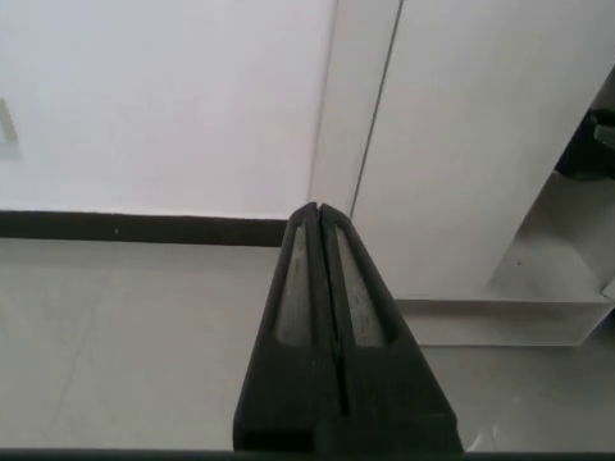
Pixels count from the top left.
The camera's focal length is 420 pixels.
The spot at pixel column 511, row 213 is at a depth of 0.550m.
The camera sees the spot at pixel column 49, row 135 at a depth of 0.654m.
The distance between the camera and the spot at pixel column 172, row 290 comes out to 0.723m.
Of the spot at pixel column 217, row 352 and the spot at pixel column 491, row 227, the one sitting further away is the spot at pixel column 217, row 352.
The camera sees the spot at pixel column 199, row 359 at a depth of 0.642m.
